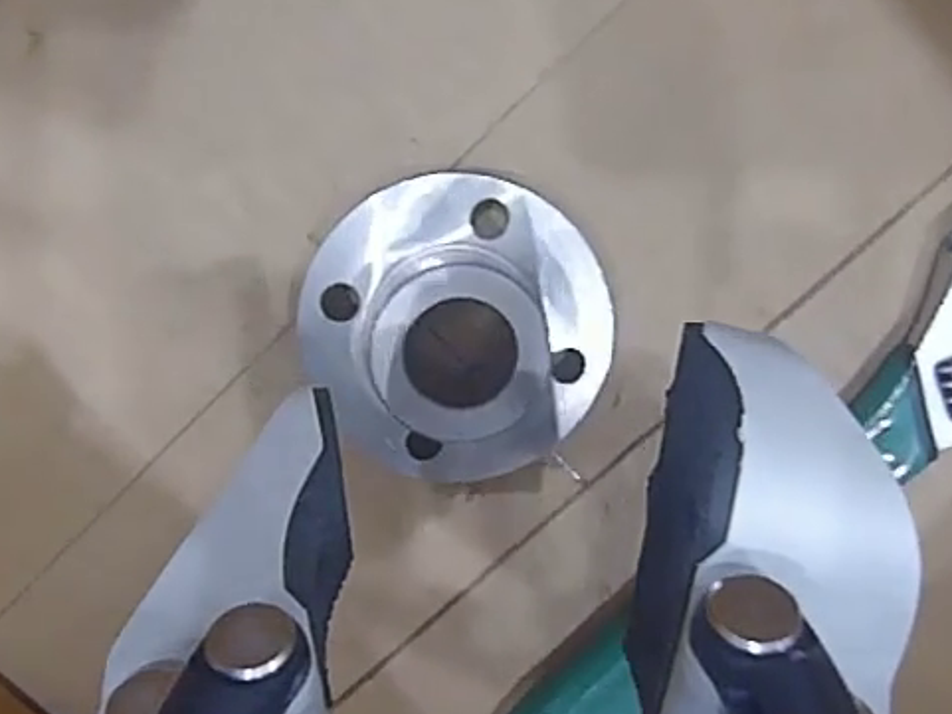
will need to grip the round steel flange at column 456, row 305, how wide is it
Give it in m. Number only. 0.056
